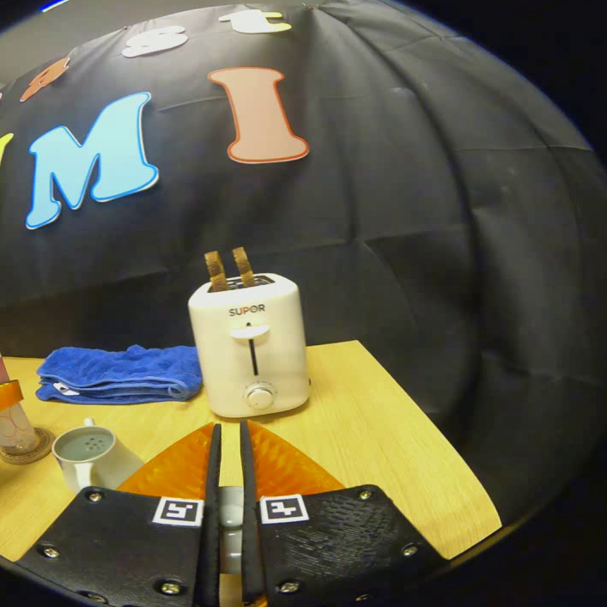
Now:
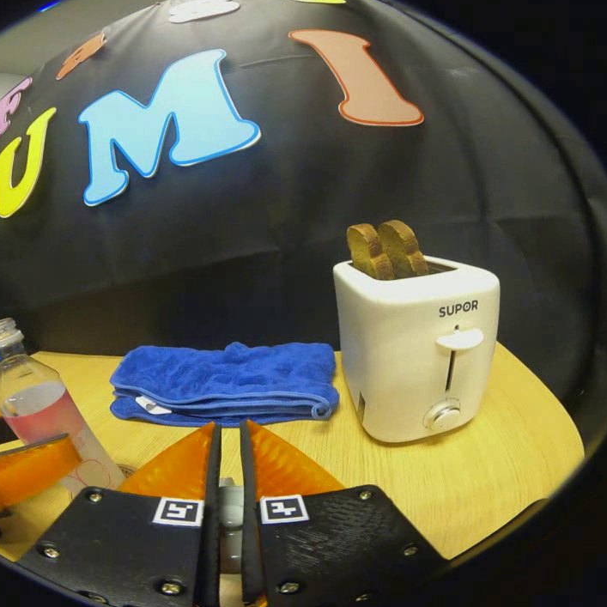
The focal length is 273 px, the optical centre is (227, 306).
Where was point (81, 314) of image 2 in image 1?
[18, 320]
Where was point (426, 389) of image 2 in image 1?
[238, 373]
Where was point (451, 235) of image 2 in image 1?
[318, 256]
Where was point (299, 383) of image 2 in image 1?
[169, 372]
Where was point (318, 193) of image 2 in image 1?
[200, 225]
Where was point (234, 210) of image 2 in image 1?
[135, 239]
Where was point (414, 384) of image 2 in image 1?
[228, 369]
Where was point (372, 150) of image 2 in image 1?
[251, 187]
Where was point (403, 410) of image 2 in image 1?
[227, 391]
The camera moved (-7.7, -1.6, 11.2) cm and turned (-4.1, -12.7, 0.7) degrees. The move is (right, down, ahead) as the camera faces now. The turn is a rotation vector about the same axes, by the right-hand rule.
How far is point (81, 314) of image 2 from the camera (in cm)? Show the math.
Same point in image 1: (18, 320)
Lens distortion: too large to triangulate
Depth by eye ≈ 54.1 cm
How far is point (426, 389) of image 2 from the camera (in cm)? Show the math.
Same point in image 1: (238, 373)
Lens distortion: too large to triangulate
Depth by eye ≈ 15.6 cm
